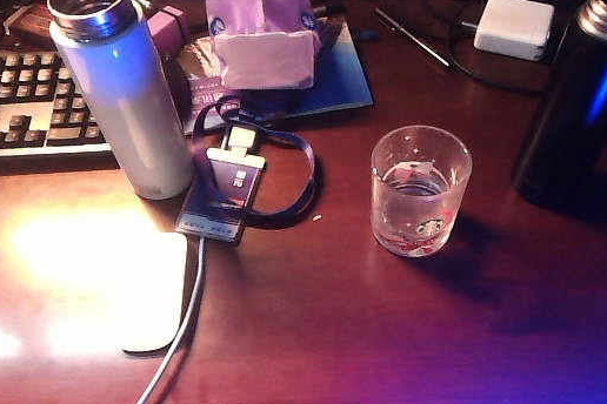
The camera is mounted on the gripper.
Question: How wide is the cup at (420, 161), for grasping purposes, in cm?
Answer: Width-wise, the cup at (420, 161) comes in at 7.1cm.

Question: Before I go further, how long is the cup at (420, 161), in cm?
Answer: The object referred to as the cup at (420, 161) is roughly 11.4cm long.

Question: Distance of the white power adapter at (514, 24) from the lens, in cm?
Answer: Along the camera's viewing axis, the white power adapter at (514, 24) is 61.9cm out.

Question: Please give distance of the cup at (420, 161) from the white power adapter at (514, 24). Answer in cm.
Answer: The 3D distance between the cup at (420, 161) and the white power adapter at (514, 24) comes to 27.6cm.

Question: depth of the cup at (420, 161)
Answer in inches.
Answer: The distance from the camera to the cup at (420, 161) is 17.9in.

